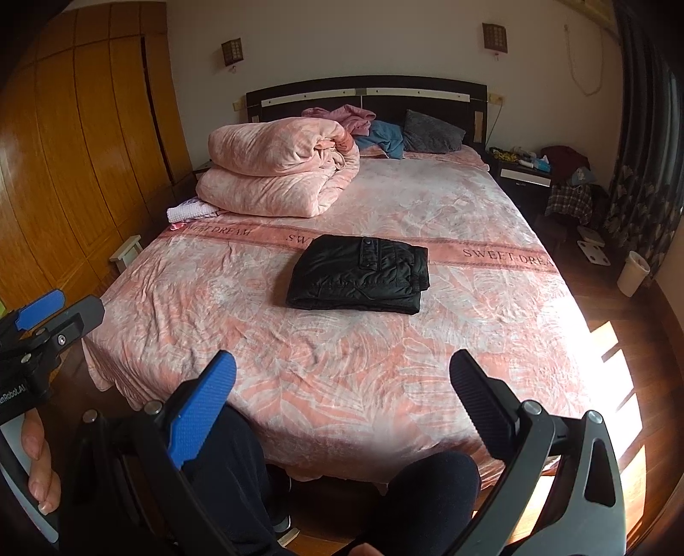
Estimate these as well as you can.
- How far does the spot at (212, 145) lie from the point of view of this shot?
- 40.8 inches.
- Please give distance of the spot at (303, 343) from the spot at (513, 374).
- 18.6 inches.
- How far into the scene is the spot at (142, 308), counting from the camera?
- 27.2 inches.
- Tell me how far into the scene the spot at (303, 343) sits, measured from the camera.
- 22.5 inches.
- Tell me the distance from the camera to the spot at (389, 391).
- 18.3 inches.
